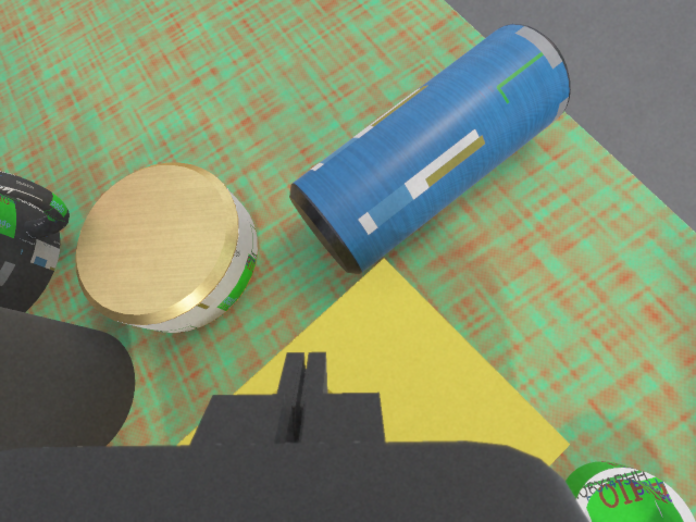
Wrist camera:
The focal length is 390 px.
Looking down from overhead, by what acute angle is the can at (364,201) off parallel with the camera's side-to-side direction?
Roughly 38°
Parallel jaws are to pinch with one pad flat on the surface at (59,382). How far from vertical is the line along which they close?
Roughly 88°
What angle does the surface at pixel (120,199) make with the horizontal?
Roughly 0°
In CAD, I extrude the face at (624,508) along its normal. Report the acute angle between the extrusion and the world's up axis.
Roughly 0°
